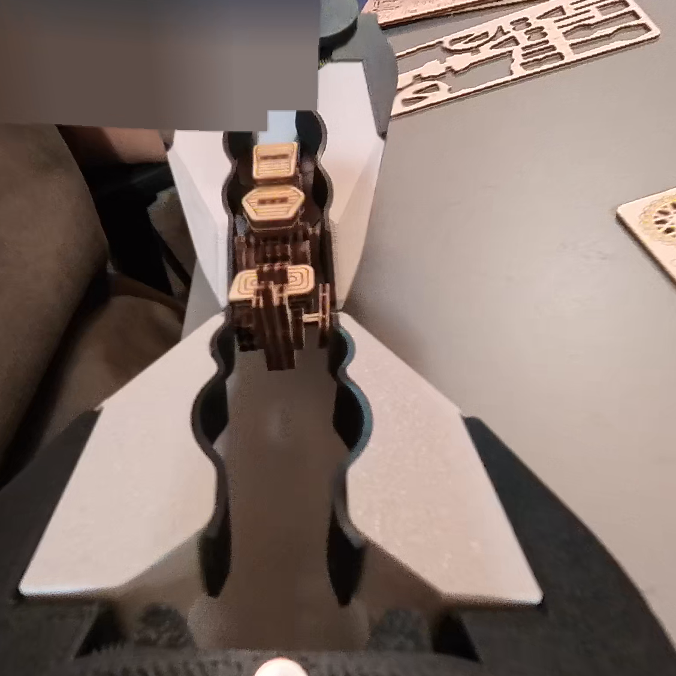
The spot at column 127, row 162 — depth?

~347 millimeters

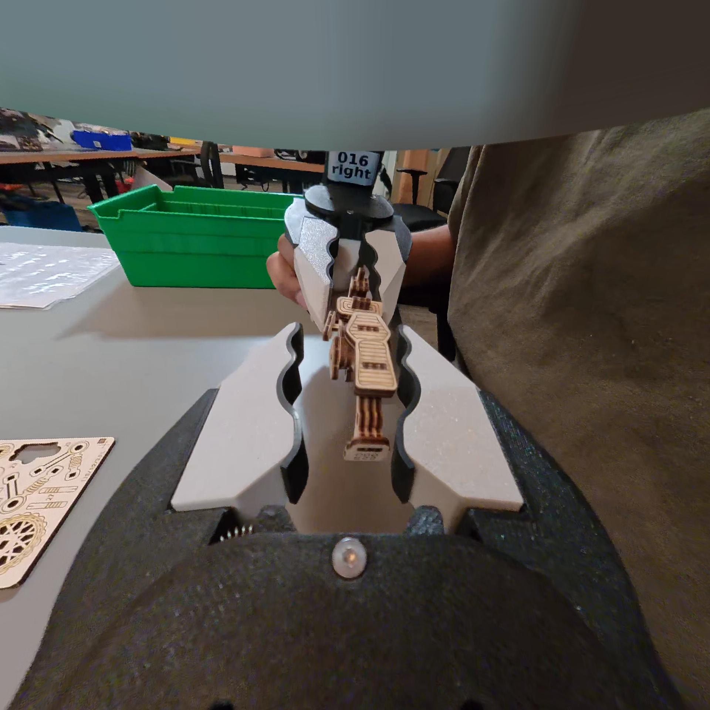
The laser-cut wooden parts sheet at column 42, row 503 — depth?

~176 millimeters

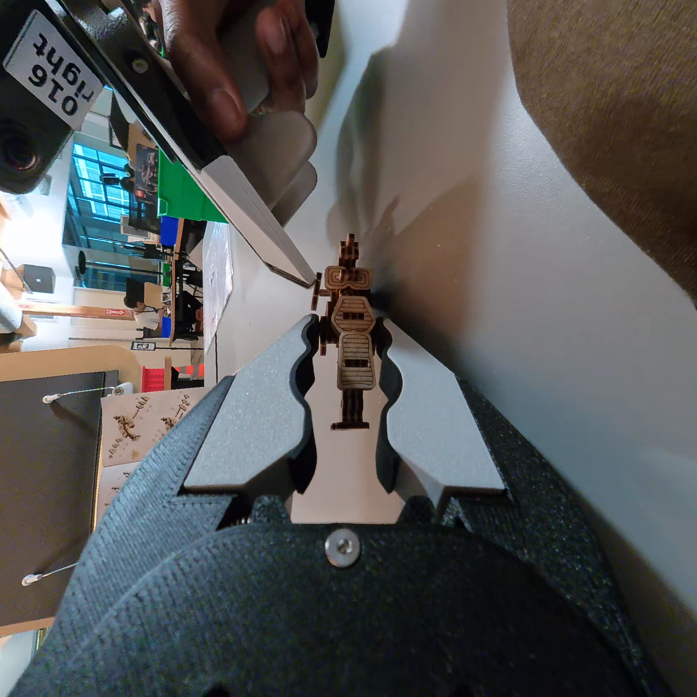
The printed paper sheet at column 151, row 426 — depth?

~388 millimeters

